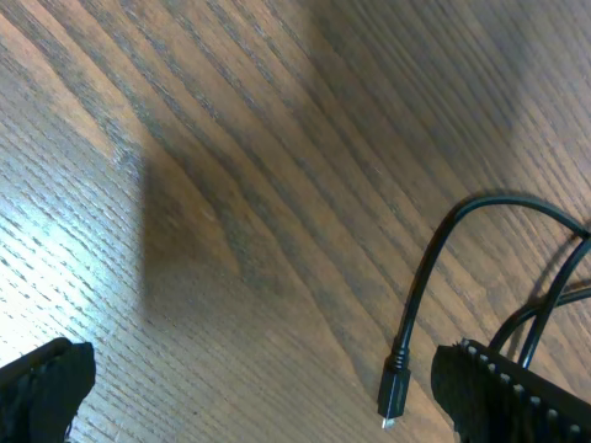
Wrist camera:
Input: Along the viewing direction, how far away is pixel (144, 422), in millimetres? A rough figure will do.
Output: 152 mm
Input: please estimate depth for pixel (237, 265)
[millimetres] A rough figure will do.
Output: 154 mm
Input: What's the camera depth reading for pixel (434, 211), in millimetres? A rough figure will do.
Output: 174 mm
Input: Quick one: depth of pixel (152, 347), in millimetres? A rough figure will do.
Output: 149 mm
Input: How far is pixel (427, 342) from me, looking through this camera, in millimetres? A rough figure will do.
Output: 183 mm
